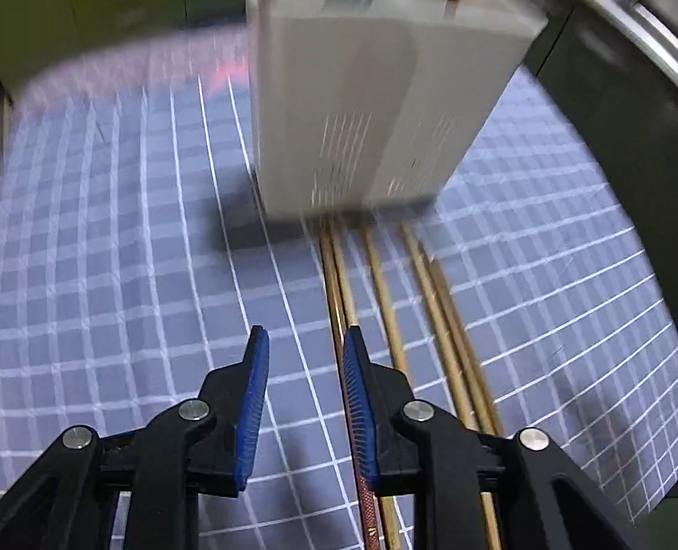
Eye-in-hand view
The white utensil holder near (370, 87) is how far from the camera?
Answer: 160 millimetres
closest to cam between pixel (206, 328) and pixel (229, 399)?
Answer: pixel (229, 399)
Could you tell me how far apart the blue checked tablecloth near (122, 274) and the white utensil holder near (370, 87) really are?
Answer: 193 millimetres
what depth is the blue checked tablecloth near (122, 274) at
Answer: 225 millimetres
Which has the lower depth value, pixel (237, 456) or pixel (443, 269)?
Answer: pixel (237, 456)
Work out how far pixel (206, 328) is from pixel (443, 269).
Answer: 165 millimetres
